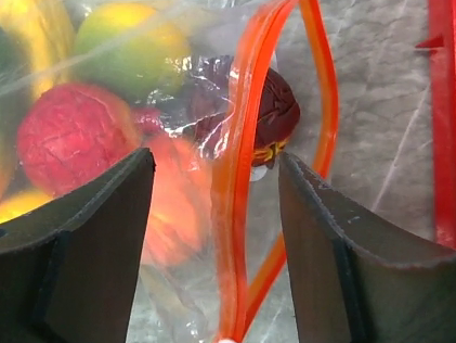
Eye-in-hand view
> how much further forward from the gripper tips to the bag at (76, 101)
64 millimeters.
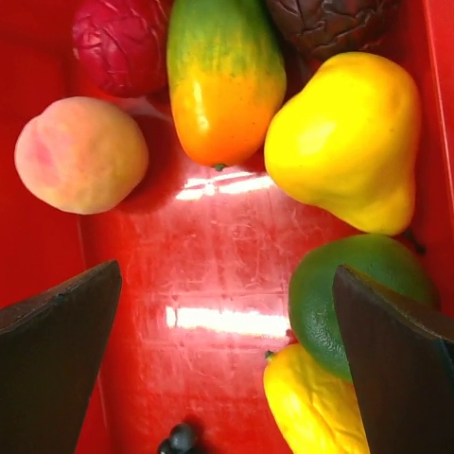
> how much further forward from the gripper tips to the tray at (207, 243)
73 millimeters.
